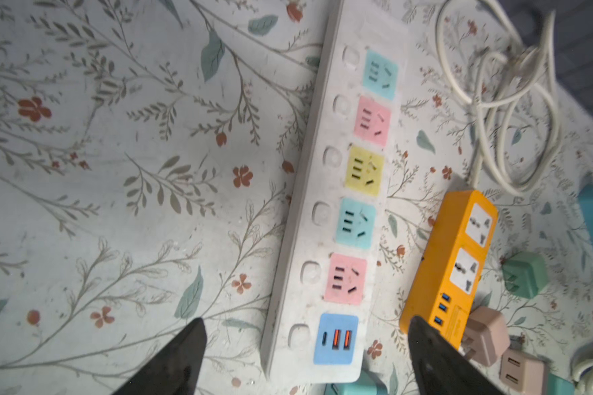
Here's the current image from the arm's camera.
- the teal cube-shaped plastic plug at (524, 268) horizontal side vs hand: right
- shift to point the fingers at the white plastic power strip (centimeters; count right and up as positive): [0.4, -7.9]
- TCP approach offset of the teal cube-shaped plastic plug at (524, 268) (centimeters): 14.9
